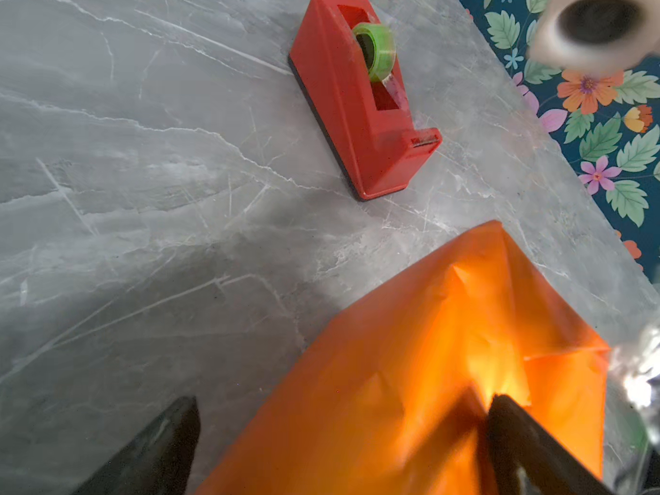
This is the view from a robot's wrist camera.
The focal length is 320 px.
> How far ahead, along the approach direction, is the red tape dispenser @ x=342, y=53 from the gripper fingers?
21.4 cm
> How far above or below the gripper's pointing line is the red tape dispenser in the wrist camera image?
up: 9.0 cm
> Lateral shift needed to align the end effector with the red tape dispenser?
left: 0.5 cm
